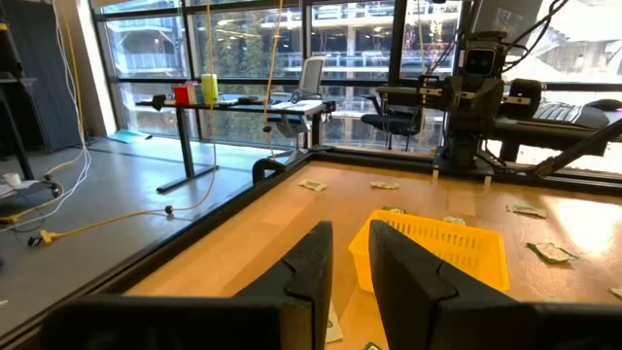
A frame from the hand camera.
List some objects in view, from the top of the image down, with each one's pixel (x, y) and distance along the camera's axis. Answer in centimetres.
yellow container: [209, 81]; 231.3 cm
red box: [181, 93]; 237.4 cm
white paper cup: [14, 179]; 257.7 cm
crumpled banknote: [317, 186]; 66.1 cm
crumpled banknote: [516, 208]; 55.6 cm
yellow container: [479, 253]; 37.7 cm
crumpled banknote: [552, 254]; 42.0 cm

